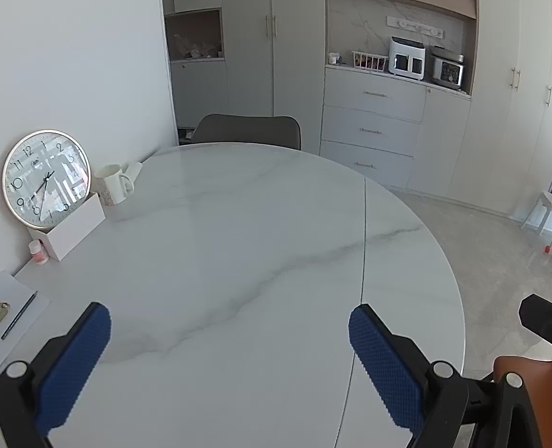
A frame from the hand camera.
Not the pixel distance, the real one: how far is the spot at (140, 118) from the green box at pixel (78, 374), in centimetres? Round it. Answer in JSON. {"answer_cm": null}
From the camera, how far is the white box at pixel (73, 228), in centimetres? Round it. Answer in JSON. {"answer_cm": 61}
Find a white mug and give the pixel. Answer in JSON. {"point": [112, 184]}
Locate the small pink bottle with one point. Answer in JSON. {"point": [38, 252]}
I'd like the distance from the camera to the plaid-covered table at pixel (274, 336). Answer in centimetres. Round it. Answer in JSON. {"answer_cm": null}
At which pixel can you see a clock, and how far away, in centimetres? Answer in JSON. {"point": [46, 175], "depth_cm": 57}
